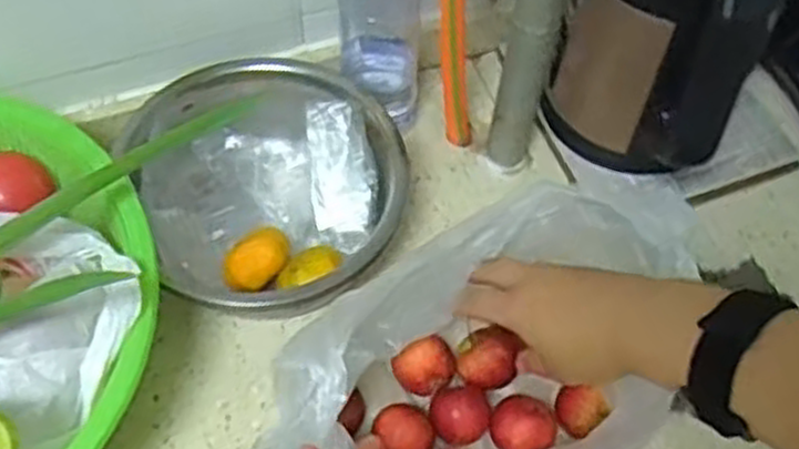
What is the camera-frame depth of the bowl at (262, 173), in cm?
63.9
